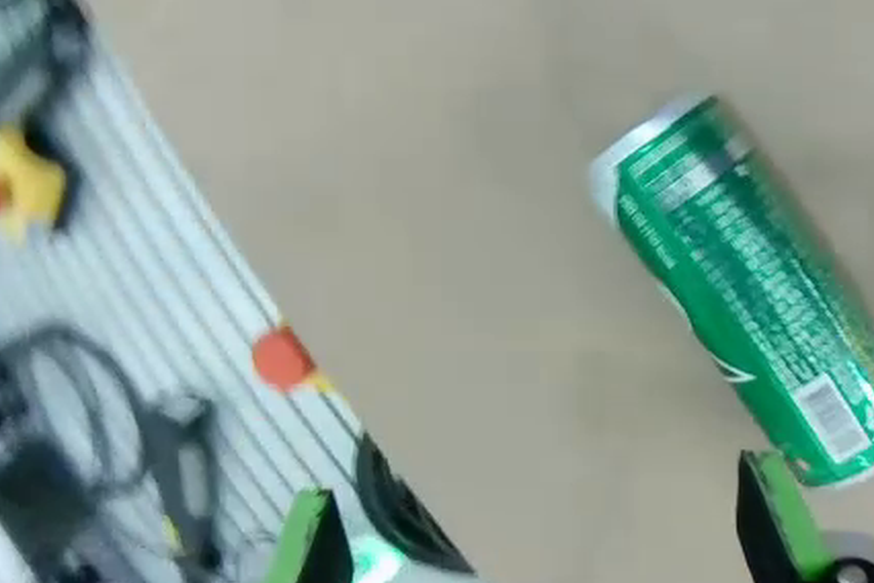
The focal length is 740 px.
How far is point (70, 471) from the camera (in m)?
0.639
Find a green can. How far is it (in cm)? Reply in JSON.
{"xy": [710, 220], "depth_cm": 21.8}
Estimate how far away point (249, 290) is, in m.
0.510
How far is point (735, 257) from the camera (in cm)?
21.8
